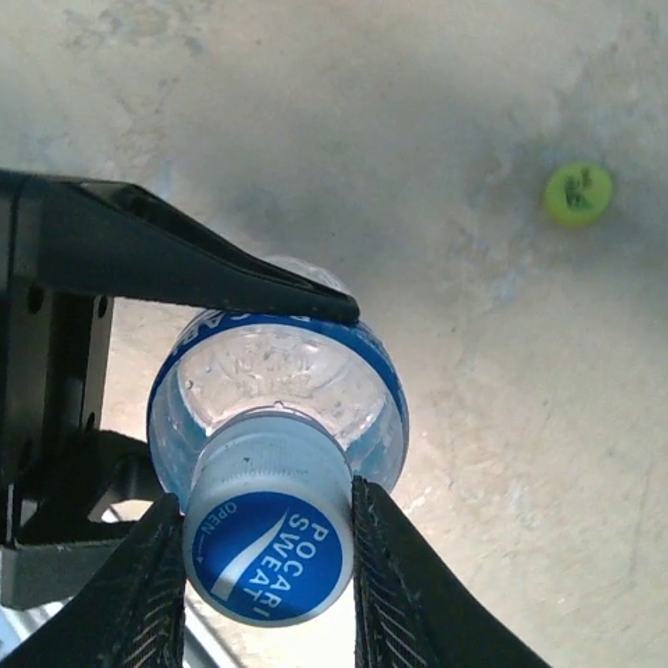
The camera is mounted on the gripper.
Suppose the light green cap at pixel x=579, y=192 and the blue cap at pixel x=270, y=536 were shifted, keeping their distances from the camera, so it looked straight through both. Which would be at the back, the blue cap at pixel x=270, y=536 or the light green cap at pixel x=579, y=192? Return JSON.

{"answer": "the light green cap"}

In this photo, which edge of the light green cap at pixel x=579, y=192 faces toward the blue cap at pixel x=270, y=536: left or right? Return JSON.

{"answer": "left"}

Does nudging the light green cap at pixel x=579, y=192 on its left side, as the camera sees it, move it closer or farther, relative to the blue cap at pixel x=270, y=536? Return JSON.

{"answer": "farther"}

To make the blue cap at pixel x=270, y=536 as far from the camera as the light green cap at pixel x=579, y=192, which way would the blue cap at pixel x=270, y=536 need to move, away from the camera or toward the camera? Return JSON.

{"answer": "away from the camera"}

